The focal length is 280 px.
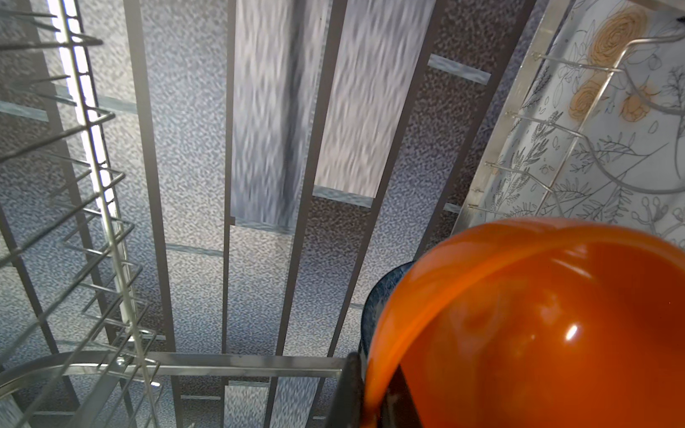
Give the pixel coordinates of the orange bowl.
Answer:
[569, 335]

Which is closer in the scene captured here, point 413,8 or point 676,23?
point 676,23

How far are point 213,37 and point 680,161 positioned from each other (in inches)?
14.46

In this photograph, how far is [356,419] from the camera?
2.68 inches

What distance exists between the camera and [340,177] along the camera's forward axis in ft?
1.158

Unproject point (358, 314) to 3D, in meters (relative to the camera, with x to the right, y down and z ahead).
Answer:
(0.029, 0.160, 0.481)

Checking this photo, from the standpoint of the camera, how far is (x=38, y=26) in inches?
10.49

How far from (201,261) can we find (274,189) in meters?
0.157

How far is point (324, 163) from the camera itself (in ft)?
1.127

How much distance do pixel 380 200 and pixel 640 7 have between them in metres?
0.275

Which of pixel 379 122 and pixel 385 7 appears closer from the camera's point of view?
pixel 385 7

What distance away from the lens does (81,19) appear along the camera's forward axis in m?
0.274

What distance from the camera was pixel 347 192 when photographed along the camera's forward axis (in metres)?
0.363

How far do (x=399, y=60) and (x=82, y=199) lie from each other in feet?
1.316

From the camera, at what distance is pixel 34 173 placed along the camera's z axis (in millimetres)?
349

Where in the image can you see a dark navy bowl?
(379, 296)

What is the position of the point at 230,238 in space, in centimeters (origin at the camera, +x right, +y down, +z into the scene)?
(-15.0, 3.1, 39.9)

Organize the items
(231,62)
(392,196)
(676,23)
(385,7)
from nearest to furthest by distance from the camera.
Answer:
(676,23), (385,7), (231,62), (392,196)

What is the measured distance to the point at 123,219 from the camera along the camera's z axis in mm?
381
